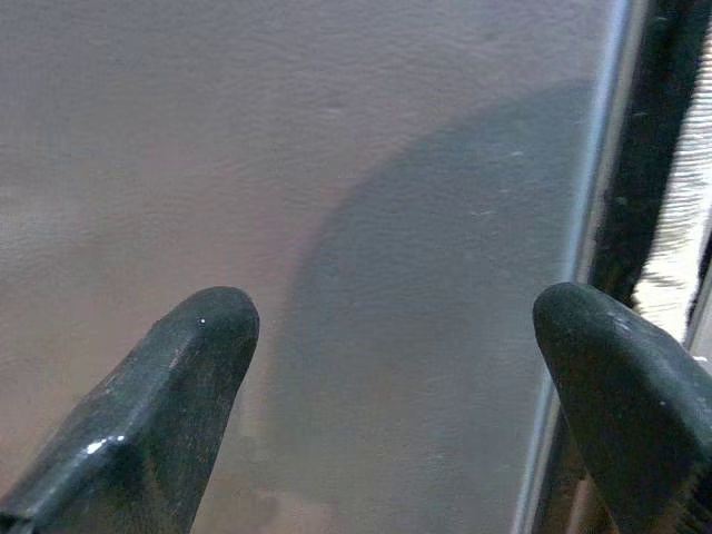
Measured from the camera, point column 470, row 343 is 17.3 cm away.
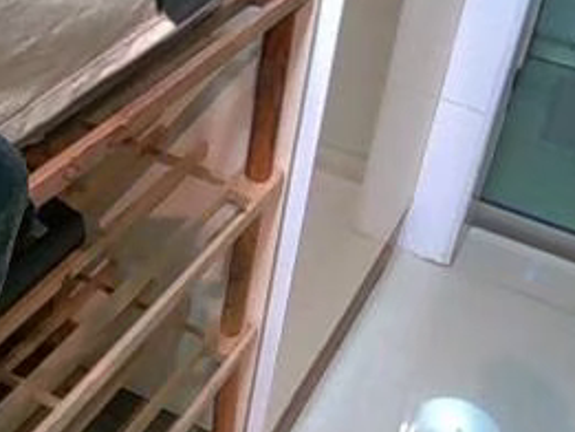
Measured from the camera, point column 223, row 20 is 57.5 cm away.
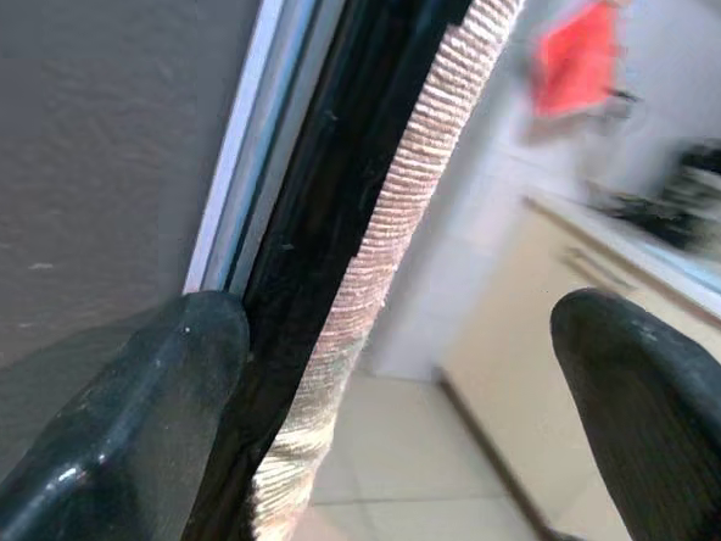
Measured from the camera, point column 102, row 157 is 8.6 cm away.
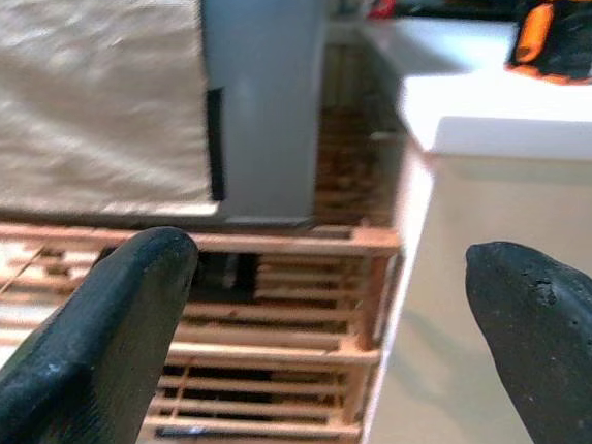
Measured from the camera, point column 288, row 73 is 36.5 cm away.
